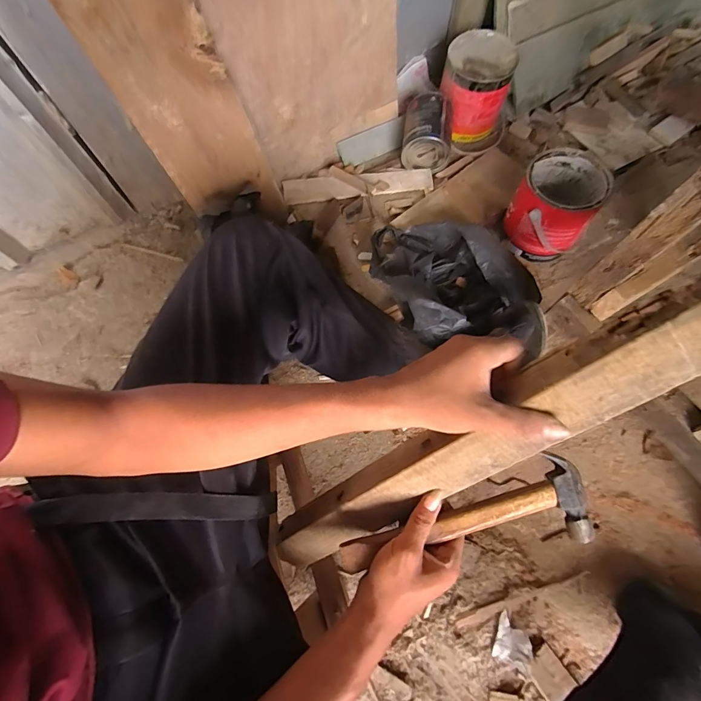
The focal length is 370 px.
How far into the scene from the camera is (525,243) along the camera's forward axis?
753mm

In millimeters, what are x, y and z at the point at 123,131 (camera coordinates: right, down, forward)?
(-467, -452, 763)

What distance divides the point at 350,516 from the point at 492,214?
68.7cm

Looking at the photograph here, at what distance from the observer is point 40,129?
68.9 centimetres

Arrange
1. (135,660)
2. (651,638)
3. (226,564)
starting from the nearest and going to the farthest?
(135,660) → (226,564) → (651,638)

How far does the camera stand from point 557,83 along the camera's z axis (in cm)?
92.4

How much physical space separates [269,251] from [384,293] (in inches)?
13.91

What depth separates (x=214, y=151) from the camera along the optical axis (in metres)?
0.685

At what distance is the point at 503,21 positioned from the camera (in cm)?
82.4

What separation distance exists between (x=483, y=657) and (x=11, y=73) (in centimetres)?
122.6

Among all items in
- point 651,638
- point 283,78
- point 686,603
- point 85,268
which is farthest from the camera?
point 85,268

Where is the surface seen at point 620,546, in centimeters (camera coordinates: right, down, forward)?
(43.9, 31.9, 60.1)

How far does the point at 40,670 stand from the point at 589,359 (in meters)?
0.427

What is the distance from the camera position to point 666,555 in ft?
1.936

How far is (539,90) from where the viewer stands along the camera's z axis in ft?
3.011

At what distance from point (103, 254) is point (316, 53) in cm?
65.7

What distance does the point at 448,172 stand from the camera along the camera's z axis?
878 millimetres

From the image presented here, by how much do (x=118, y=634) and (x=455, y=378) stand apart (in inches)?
13.19

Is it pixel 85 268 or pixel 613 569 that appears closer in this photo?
pixel 613 569

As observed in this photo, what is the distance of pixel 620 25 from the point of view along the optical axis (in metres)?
0.921

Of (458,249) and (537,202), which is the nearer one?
(537,202)

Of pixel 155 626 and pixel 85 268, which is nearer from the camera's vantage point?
pixel 155 626

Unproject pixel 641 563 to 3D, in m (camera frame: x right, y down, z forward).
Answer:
(0.461, 0.338, 0.585)
